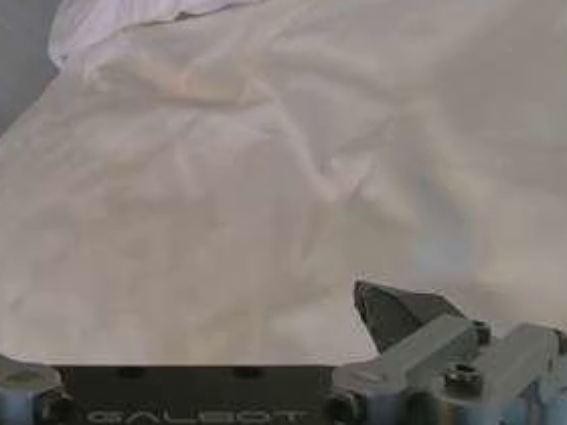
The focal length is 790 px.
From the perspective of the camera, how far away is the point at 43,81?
3.364 m

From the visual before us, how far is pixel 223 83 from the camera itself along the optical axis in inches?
25.31

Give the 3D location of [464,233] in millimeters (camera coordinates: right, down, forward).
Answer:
(65, 7, 312)

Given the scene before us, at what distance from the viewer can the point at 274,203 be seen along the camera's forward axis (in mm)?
470

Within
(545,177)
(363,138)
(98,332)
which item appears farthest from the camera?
(98,332)

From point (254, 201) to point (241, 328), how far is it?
0.096 m

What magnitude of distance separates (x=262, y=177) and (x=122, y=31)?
62.0 centimetres

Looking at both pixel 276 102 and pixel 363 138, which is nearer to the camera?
pixel 363 138

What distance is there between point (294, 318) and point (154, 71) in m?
0.536

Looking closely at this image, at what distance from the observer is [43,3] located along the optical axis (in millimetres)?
3308

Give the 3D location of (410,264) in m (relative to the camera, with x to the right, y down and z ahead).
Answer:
(0.047, 0.019, 0.323)

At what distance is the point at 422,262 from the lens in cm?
31.9

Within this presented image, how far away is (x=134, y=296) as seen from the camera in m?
0.512

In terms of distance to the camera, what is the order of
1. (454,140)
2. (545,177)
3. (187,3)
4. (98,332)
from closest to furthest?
1. (545,177)
2. (454,140)
3. (98,332)
4. (187,3)

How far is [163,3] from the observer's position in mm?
884

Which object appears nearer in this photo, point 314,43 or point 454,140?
point 454,140

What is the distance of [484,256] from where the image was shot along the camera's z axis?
298 millimetres

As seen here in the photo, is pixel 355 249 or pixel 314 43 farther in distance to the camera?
pixel 314 43

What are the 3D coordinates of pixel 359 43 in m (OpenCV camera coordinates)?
(0.046, -0.104, 0.498)

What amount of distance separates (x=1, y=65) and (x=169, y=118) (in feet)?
9.504

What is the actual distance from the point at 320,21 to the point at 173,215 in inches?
6.64

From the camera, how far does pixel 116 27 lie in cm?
108.2

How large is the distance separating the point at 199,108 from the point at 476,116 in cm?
32.2
